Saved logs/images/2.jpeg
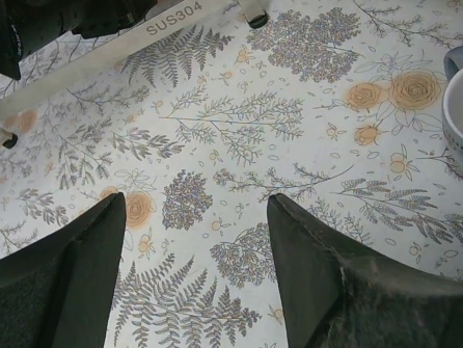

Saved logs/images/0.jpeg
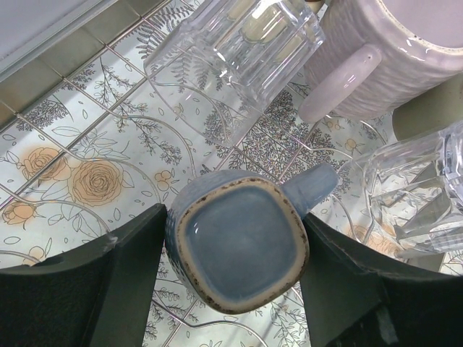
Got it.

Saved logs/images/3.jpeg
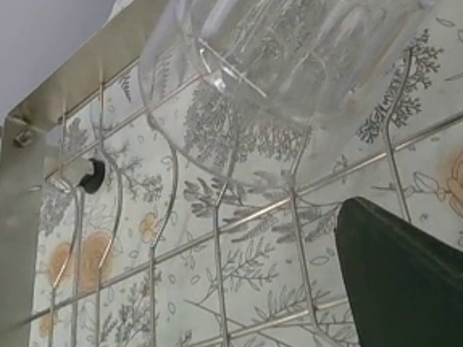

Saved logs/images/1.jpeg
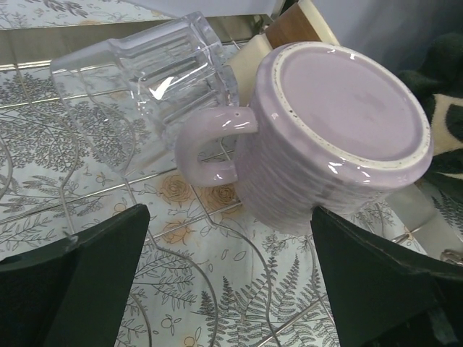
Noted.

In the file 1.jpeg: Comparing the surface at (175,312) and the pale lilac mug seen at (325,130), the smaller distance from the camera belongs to the pale lilac mug seen at (325,130).
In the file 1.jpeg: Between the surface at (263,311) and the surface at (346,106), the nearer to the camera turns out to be the surface at (346,106).
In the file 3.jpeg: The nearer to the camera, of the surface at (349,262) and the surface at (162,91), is the surface at (349,262).
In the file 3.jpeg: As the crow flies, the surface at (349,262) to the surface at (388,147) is 12.6cm.
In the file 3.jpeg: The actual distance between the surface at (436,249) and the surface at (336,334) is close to 14.8cm.
